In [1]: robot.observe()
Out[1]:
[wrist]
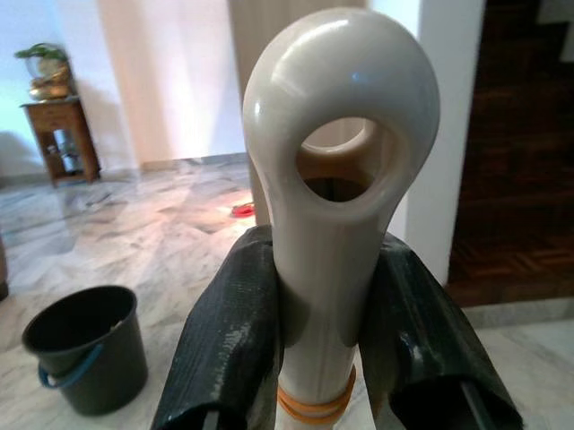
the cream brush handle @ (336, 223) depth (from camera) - 2.4 in
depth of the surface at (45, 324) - 38.2 in
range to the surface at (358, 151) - 2.6 in
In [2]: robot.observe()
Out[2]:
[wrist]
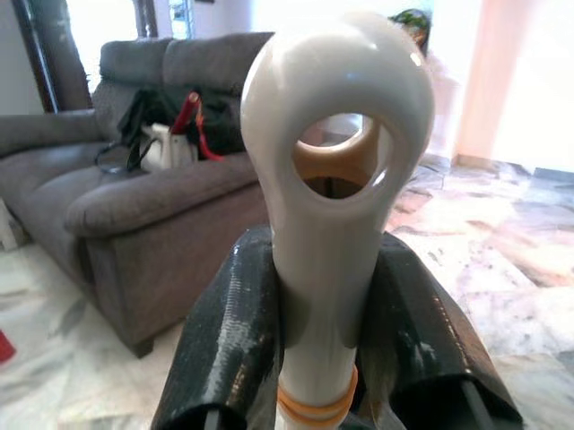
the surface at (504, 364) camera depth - 41.2 in
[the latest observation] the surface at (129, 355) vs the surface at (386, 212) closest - The surface at (386, 212)
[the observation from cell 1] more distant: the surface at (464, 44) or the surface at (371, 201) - The surface at (464, 44)
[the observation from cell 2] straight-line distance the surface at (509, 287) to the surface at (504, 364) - 16.7 in
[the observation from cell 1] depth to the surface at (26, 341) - 34.9 in
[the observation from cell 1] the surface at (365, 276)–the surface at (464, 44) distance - 38.7 in
